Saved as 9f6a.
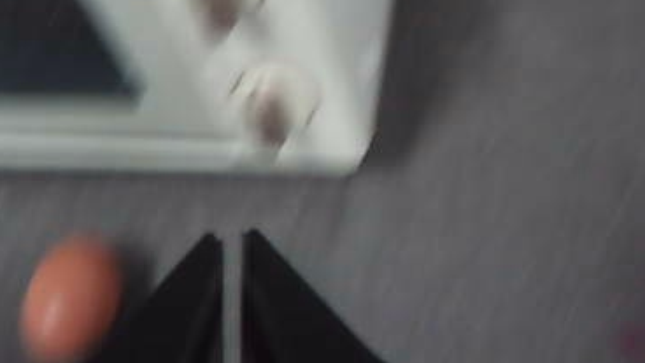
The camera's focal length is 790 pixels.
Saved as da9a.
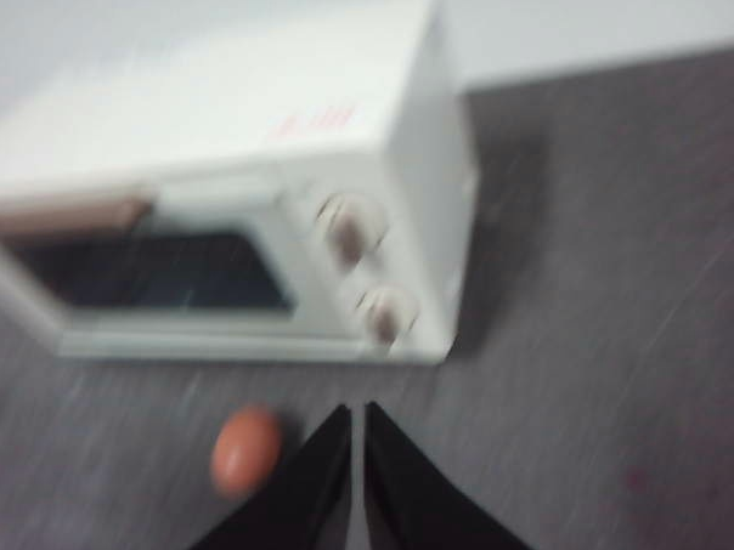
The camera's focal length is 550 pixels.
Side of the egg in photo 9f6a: left.
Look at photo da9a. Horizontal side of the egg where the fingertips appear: right
